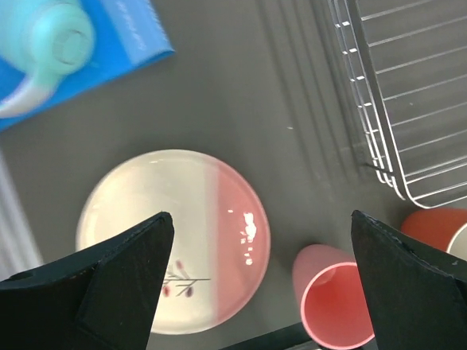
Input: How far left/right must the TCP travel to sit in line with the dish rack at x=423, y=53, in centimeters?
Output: 19.0 cm to the right
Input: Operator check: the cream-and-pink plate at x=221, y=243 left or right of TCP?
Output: left
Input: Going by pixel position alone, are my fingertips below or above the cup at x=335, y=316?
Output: above
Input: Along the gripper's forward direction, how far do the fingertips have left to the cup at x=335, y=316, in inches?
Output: 0.5 in
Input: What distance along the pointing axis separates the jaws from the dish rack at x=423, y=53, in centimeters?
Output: 26.5 cm
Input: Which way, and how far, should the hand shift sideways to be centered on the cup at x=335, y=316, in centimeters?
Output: 7.5 cm to the right
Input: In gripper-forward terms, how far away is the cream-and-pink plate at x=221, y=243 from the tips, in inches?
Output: 3.6 in
